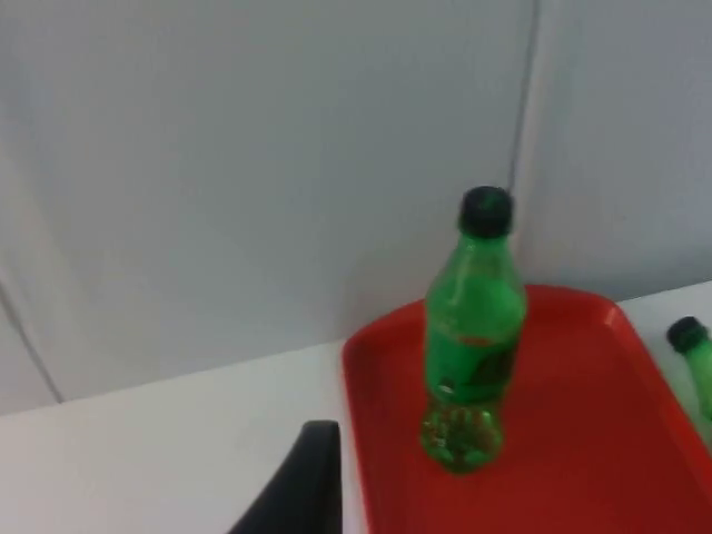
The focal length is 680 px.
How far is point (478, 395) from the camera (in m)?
0.441
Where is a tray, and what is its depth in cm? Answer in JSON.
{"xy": [604, 455], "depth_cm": 52.4}
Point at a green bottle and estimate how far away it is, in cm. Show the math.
Pixel: (475, 300)
Endpoints: (426, 328), (520, 331)
Span in pixels = √((520 − 426)² + (331 − 328)²) = 94 px
Real span ≈ 5.6 cm
Depth = focal length × real span ÷ span in pixels = 680 × 5.6 ÷ 94 = 40.5 cm
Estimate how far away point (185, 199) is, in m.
0.479
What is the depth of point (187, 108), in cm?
43.3
